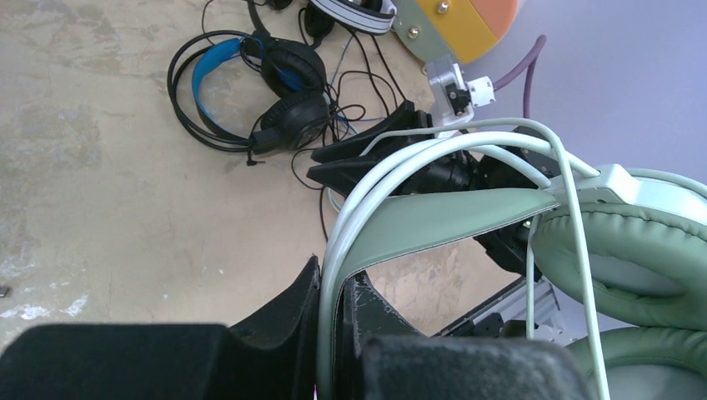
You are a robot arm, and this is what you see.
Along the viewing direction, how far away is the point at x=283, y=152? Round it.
0.57 m

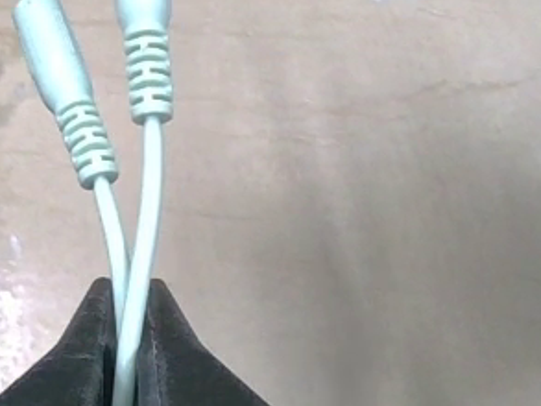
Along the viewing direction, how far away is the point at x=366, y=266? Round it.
0.27 m

